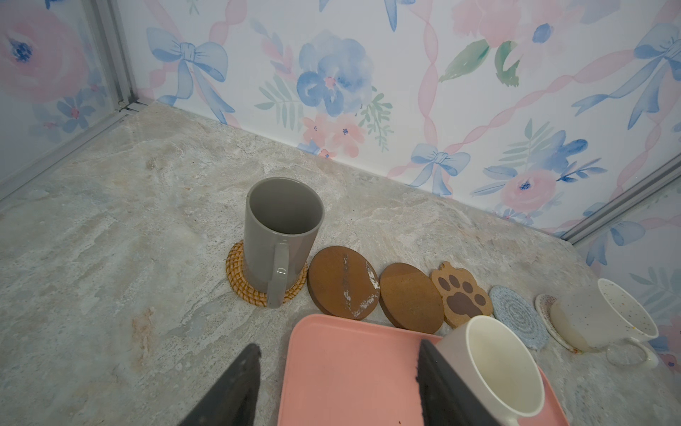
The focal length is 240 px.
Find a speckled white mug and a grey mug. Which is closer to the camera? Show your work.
Speckled white mug: at (599, 318), depth: about 37.2 cm
Grey mug: at (284, 207), depth: about 29.1 cm
Compare the depths: 29.1 < 37.2
Closer to the camera: grey mug
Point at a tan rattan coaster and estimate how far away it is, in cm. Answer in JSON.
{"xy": [256, 298], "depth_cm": 29.4}
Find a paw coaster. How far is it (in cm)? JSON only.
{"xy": [466, 302], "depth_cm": 40.2}
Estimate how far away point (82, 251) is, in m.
0.270
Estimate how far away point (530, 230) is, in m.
0.658
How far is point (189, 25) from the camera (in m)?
0.425
